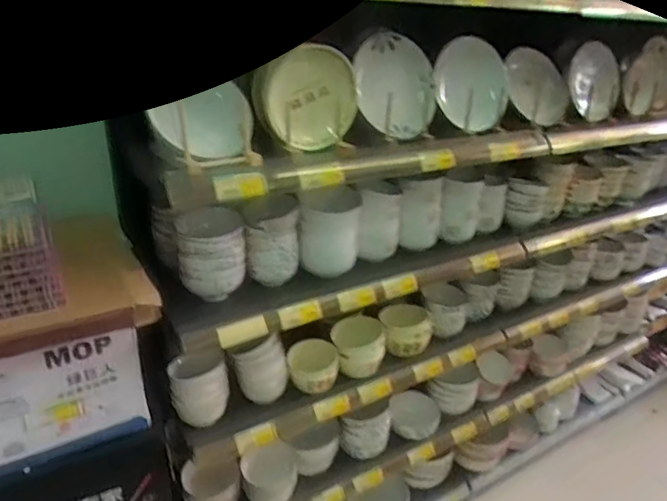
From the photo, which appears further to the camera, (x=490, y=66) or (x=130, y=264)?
(x=490, y=66)

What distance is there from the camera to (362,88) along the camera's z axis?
1.005m

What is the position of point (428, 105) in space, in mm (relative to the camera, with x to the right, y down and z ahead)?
(199, -302, 1055)

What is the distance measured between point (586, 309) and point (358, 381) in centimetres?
95.5

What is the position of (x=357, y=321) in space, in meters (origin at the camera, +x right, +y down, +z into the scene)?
(0.057, 0.167, 1.194)

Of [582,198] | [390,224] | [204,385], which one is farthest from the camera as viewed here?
[582,198]

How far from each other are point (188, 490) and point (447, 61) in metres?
1.101

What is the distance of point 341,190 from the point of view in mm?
1049

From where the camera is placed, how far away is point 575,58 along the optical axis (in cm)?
130.3

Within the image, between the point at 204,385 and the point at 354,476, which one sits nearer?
the point at 204,385

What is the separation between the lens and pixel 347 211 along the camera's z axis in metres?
1.078

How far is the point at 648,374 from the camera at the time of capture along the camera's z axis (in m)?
2.320

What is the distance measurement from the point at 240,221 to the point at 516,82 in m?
0.741

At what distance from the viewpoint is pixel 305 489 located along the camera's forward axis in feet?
4.199

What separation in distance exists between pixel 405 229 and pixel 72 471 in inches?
33.14

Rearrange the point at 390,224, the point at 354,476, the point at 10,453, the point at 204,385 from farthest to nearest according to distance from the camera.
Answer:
the point at 354,476
the point at 390,224
the point at 204,385
the point at 10,453

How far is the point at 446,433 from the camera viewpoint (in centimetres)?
151.9

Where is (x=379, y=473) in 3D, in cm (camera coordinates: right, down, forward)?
(12.3, 59.7, 135.2)

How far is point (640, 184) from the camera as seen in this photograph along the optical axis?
1.660 metres

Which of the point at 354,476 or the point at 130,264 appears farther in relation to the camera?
the point at 354,476

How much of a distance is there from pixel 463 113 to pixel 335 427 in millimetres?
837

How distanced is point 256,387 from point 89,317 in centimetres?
45.9

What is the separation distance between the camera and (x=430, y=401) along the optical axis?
57.93 inches
